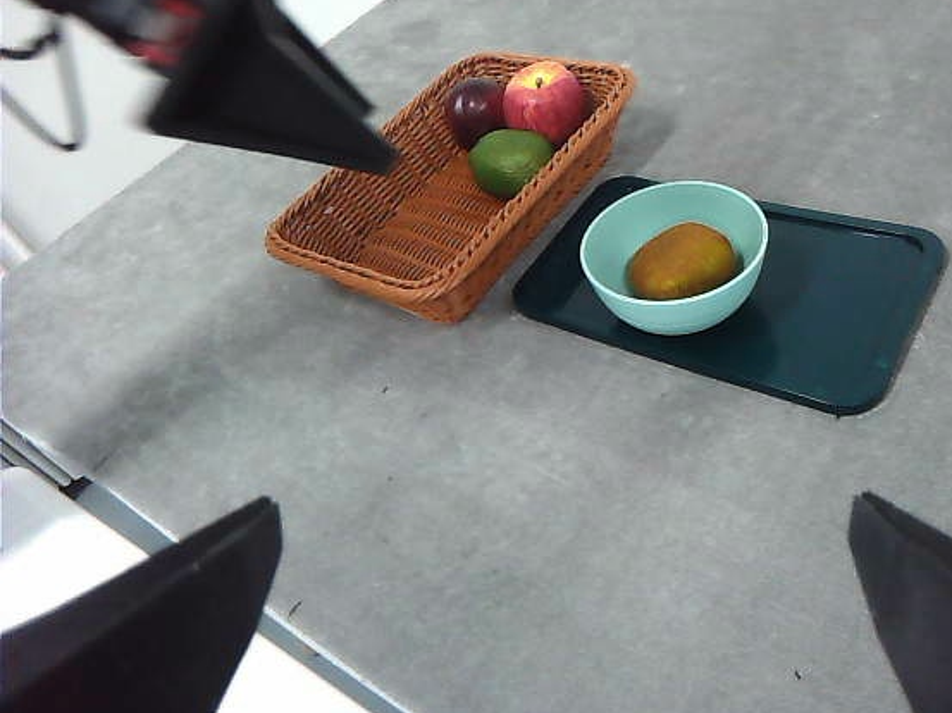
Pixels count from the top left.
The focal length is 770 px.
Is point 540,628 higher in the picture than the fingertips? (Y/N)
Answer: N.
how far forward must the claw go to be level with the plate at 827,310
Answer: Approx. 36.7cm.
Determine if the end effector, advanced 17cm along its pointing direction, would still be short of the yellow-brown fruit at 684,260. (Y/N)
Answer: Y
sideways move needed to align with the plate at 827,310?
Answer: 16.9cm right, more or less.
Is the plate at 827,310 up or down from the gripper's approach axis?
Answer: Shift down.
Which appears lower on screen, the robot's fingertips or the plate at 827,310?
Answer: The robot's fingertips are lower in the frame.
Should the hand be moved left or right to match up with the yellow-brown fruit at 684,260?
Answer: Easy: right.
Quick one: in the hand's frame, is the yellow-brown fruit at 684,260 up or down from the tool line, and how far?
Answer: Move 6.5cm down.
